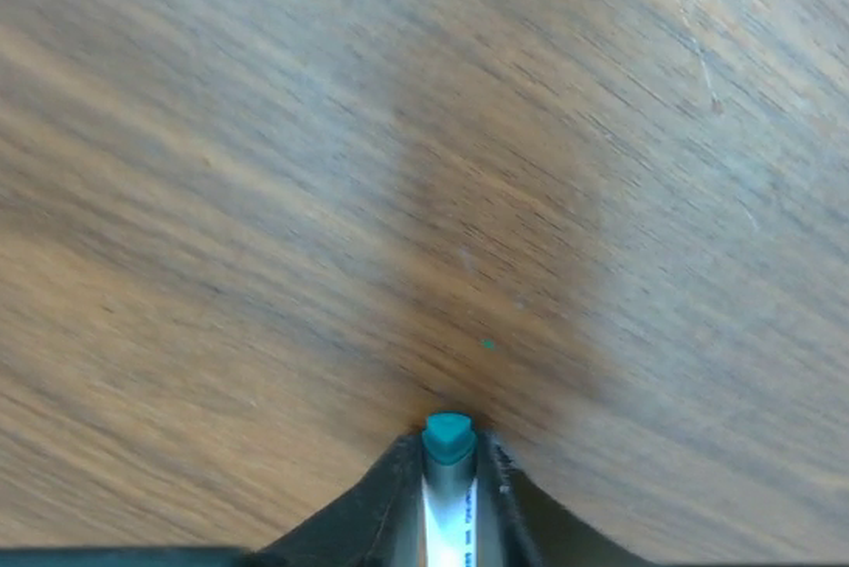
Q1. How far is the fingertip position from the teal-green pen cap at (x=449, y=437)?
A1. 0.4 in

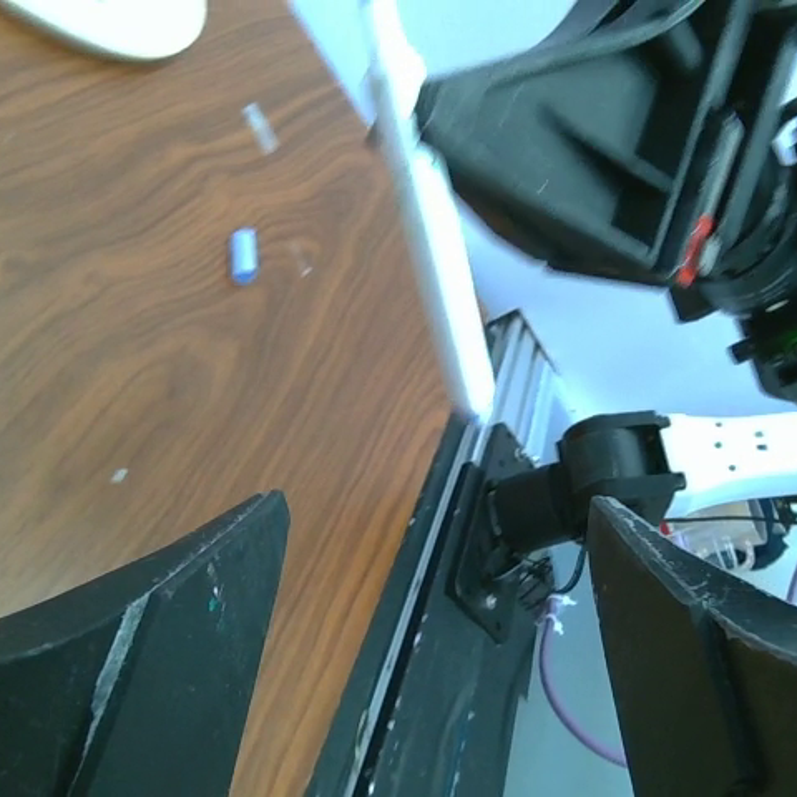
Q2. How far is the fingertip position from the small blue pen cap?
A2. 11.7 in

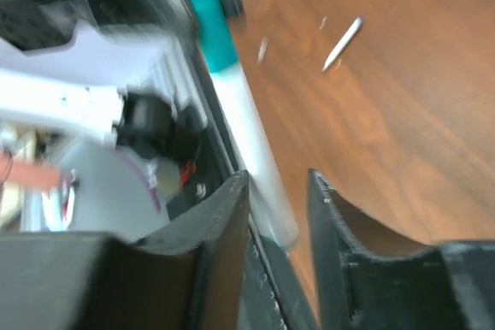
Q3. How far is the fingertip position from the white pen?
A3. 15.6 in

